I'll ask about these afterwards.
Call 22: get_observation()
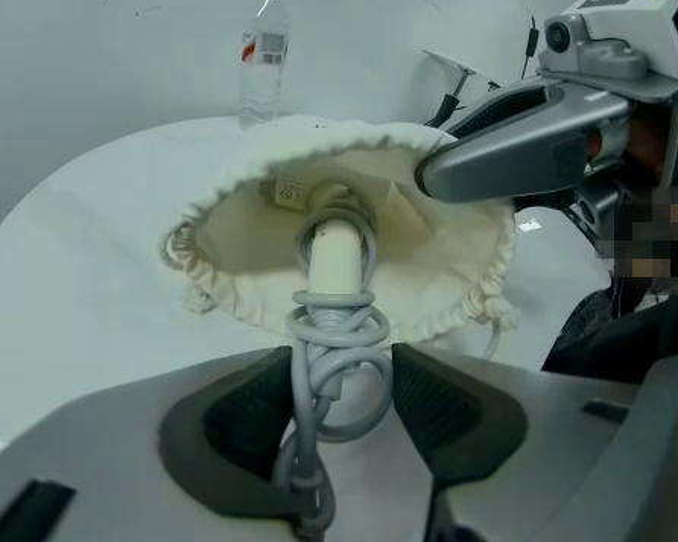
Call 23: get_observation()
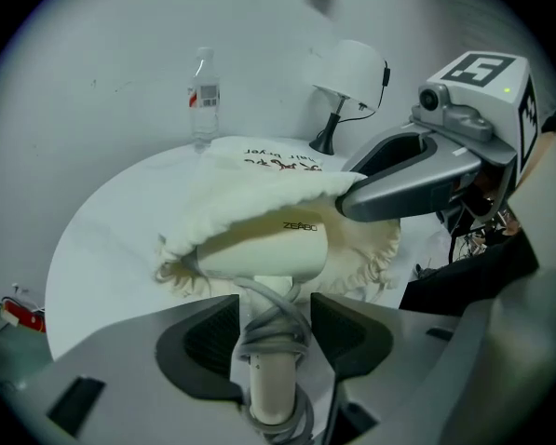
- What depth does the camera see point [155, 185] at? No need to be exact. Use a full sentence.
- Seen from the camera, point [155, 185] lies at a depth of 0.20m.
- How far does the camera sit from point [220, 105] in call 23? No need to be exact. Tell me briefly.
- From the lens, point [220, 105] in call 23 is about 0.30m away.
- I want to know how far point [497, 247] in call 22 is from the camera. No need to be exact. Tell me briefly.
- The depth of point [497, 247] in call 22 is 0.12m.
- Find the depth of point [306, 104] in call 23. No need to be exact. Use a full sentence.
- The distance from the camera to point [306, 104] in call 23 is 0.41m.
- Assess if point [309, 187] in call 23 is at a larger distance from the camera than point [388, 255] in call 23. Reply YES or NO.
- NO
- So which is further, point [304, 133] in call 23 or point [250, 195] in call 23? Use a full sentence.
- Comparing how far point [304, 133] in call 23 and point [250, 195] in call 23 are from the camera, the farther is point [304, 133] in call 23.
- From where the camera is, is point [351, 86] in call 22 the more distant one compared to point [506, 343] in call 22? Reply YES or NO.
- YES
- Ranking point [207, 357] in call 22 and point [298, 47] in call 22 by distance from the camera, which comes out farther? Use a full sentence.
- Checking point [207, 357] in call 22 against point [298, 47] in call 22, the farther from the camera turns out to be point [298, 47] in call 22.
